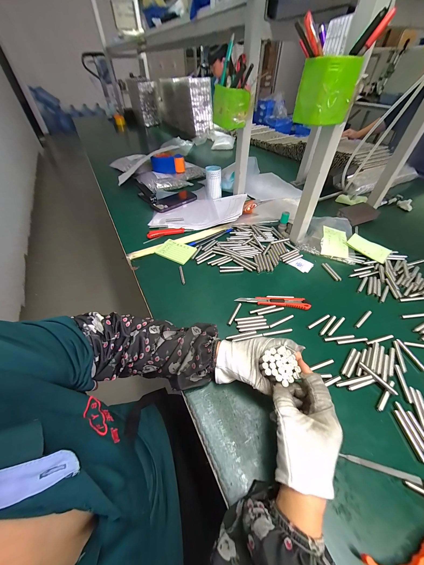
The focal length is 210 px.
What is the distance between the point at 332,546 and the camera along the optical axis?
22.8 centimetres

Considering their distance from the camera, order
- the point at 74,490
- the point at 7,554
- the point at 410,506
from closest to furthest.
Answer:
the point at 7,554
the point at 74,490
the point at 410,506

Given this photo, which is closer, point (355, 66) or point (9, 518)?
point (9, 518)

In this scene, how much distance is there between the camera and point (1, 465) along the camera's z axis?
0.135 meters

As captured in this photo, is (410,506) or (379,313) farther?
(379,313)

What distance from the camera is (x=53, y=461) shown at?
156 mm

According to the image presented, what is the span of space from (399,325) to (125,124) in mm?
2629

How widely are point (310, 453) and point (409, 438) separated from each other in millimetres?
195

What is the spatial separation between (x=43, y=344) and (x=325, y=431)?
309 mm

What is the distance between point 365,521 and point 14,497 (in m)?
0.345

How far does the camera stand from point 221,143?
1.368 metres

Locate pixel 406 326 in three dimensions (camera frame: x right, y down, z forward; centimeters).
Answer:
(38.5, 8.6, 41.2)

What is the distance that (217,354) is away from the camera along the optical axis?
31.5cm

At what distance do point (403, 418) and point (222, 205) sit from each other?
699mm

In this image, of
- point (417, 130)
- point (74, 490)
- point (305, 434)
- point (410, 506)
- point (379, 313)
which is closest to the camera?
point (74, 490)

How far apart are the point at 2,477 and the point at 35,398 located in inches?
2.56

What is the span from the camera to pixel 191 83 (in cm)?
146.0

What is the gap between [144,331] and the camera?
1.047ft

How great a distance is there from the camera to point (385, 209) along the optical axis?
0.737 metres

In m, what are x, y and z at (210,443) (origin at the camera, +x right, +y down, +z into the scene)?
(-0.002, 0.219, 0.284)

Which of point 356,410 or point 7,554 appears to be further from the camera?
point 356,410

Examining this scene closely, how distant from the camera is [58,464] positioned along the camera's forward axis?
0.159 meters

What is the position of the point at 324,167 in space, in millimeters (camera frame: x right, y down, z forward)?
(247, -253, 458)
